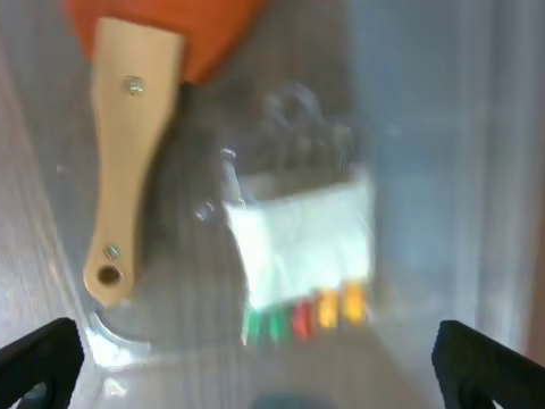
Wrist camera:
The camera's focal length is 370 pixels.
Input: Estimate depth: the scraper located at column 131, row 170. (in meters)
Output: 0.162 m
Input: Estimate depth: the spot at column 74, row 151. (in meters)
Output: 0.175 m
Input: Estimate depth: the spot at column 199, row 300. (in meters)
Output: 0.205 m
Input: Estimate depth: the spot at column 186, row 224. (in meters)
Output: 0.193 m
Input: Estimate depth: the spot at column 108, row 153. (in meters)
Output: 0.158 m
